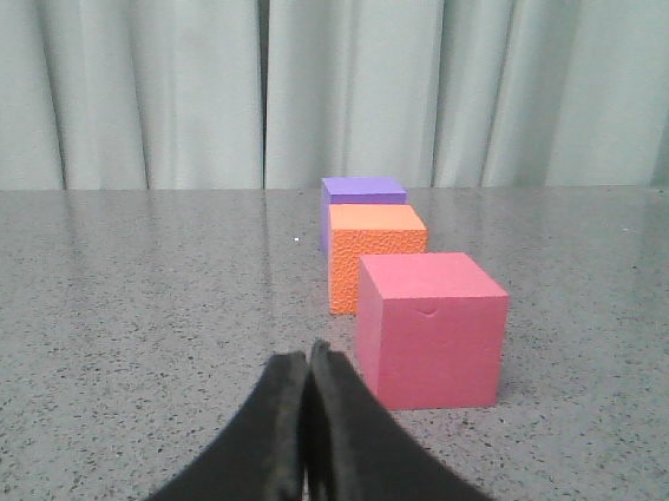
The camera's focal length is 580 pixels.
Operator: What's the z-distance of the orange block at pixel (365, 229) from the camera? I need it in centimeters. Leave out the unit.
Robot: 36.7
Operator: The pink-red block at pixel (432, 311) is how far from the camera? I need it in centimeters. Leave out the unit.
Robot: 26.8
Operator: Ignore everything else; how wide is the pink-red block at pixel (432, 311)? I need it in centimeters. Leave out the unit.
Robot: 7.9
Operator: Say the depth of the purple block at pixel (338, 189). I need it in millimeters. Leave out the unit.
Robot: 473
